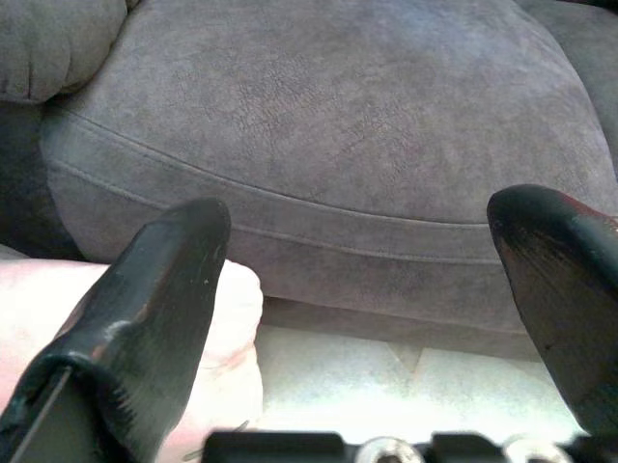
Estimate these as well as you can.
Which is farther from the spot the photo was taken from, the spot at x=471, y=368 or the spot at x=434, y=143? Looks like the spot at x=471, y=368.
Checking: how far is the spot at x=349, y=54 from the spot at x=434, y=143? It comes to 10.9cm.
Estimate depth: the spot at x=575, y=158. About 36.0cm.
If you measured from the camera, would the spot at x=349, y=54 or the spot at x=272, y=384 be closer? Closer: the spot at x=349, y=54
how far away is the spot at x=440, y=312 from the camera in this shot Somewhere near 41.3cm.
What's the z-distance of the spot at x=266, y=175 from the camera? It's 30.7cm away.
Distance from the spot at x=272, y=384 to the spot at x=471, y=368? 35.1cm
